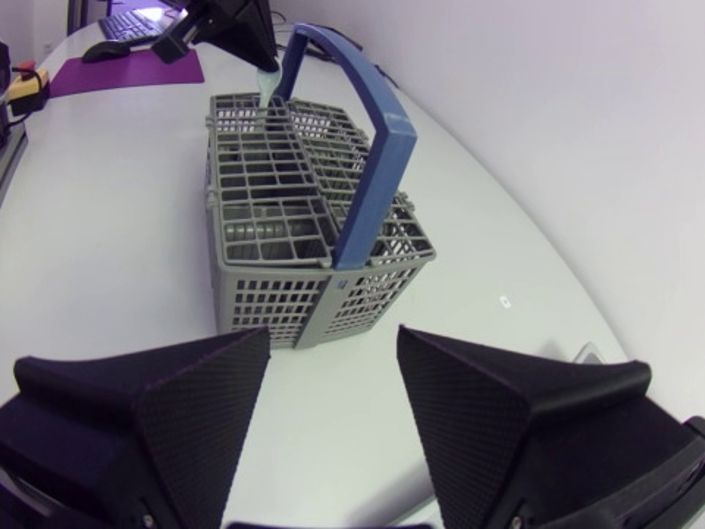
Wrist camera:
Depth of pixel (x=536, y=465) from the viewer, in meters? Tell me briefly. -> That's 0.043m.
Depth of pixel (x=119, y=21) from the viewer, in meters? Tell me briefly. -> That's 0.663m.
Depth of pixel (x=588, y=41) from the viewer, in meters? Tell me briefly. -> That's 0.408m.
